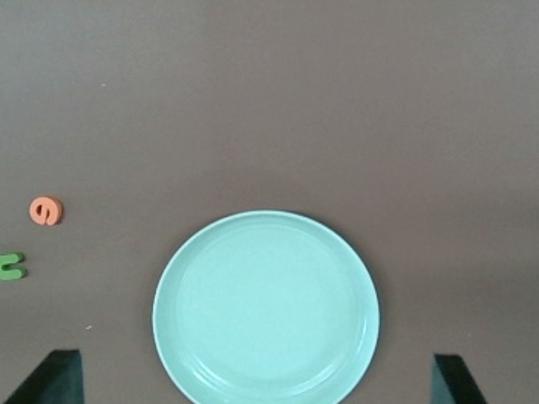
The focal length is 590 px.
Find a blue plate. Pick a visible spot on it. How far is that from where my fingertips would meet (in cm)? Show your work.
Where the fingertips would meet: at (261, 368), depth ≈ 16.4 cm
Blue plate: at (264, 302), depth ≈ 53.3 cm
Forward = object depth - fingertip depth = 53.3 - 16.4 = 36.9 cm
Right of the fingertips ≈ -2.2 cm
Down from the fingertips ≈ 7.5 cm
Distance = sqrt(forward^2 + right^2 + down^2) = sqrt(36.9^2 + (-2.2)^2 + 7.5^2) = 37.7 cm
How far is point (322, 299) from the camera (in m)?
0.53
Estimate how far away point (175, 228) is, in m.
0.53
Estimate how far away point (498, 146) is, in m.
0.52
